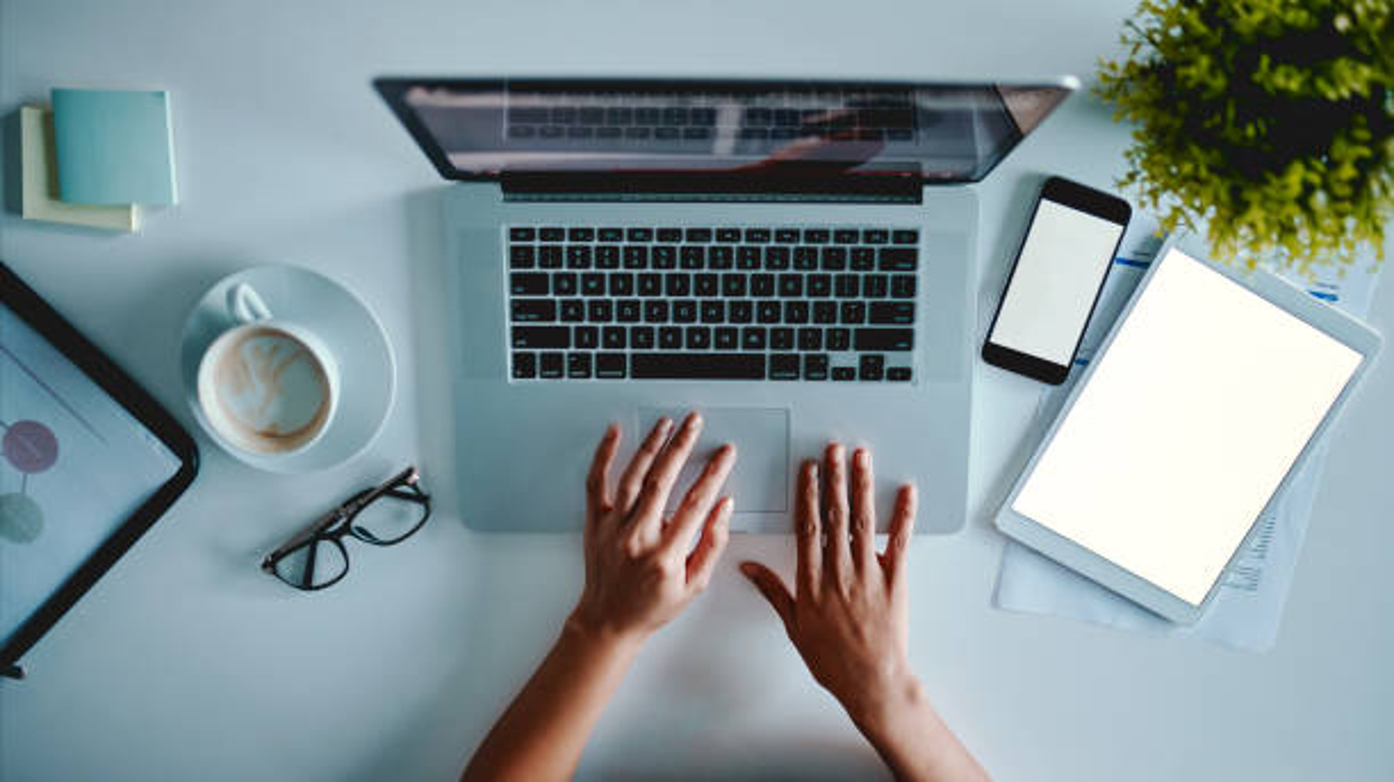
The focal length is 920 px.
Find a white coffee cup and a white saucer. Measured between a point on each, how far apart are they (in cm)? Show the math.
White coffee cup: at (267, 381), depth ~ 59.1 cm
White saucer: at (340, 340), depth ~ 60.9 cm
Offset across the image ~ 4.8 cm
Depth offset = 60.9 - 59.1 = 1.8 cm
Distance = sqrt(offset across the image**2 + depth offset**2) = sqrt(4.8**2 + 1.8**2) = 5.1 cm
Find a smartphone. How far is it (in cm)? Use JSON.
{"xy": [1055, 281], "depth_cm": 62.0}
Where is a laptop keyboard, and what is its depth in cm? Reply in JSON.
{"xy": [711, 304], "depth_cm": 60.3}
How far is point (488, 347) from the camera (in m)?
0.604
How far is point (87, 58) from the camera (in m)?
0.612
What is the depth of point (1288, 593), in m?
0.655
